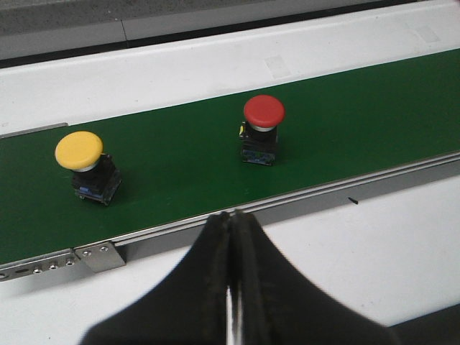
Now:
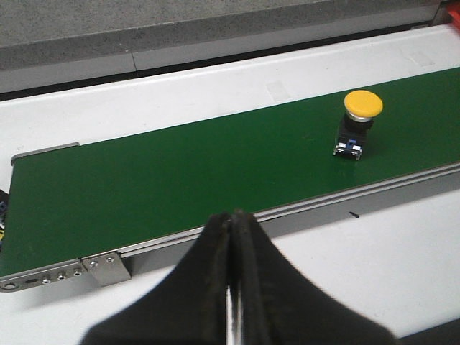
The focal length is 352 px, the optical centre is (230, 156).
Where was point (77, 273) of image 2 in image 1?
[69, 263]
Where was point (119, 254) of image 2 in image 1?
[113, 243]
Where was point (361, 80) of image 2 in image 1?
[365, 57]
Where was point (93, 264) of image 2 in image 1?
[86, 253]
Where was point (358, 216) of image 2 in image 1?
[357, 202]
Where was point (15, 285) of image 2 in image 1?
[5, 275]
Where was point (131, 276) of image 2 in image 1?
[125, 262]
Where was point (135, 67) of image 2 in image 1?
[125, 37]
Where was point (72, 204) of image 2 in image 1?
[62, 190]
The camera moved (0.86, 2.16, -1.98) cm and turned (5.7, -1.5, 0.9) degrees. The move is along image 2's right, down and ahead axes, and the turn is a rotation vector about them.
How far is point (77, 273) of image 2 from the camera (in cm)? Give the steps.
Match in image 1: (69, 263)
Lens distortion: small
Without the rotation = (69, 263) rotated by (-5.7, 1.5, -0.9) degrees = (76, 304)
Disparity in y = 304 − 273 = 31 px
Pixels from centre = 304 − 156 = 148 px
Depth = (focal length × move down − pixels from centre × move ahead) ÷ disparity = (352 × 2.16 − 148 × (-1.98)) ÷ 31 = (760.32 − (-293.04)) ÷ 31 = 1053.36 ÷ 31 = 34.0 cm
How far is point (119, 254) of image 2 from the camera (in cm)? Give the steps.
Match in image 1: (113, 243)
Lens distortion: small
Without the rotation = (113, 243) rotated by (-5.7, 1.5, -0.9) degrees = (121, 282)
Disparity in y = 282 − 254 = 28 px
Pixels from centre = 282 − 156 = 126 px
Depth = (focal length × move down − pixels from centre × move ahead) ÷ disparity = (352 × 2.16 − 126 × (-1.98)) ÷ 28 = (760.32 − (-249.48)) ÷ 28 = 1009.8 ÷ 28 = 36.1 cm
